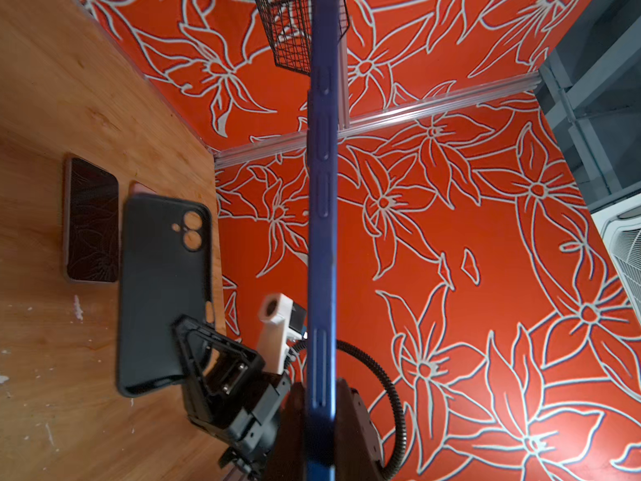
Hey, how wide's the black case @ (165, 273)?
7.5cm
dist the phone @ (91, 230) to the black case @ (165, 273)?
19.6cm
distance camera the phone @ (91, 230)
35.1cm
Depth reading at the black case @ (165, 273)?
23.7cm
